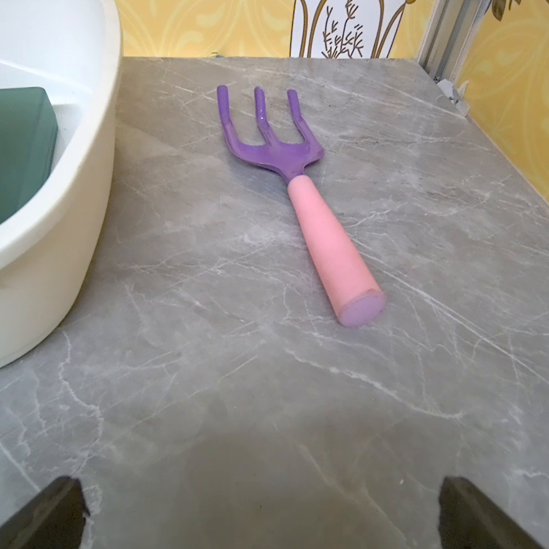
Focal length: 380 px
### Verify: width of the pink handle > 1 cm?
yep

### How far away from the viewer does the pink handle sit?
approx. 19.1 cm

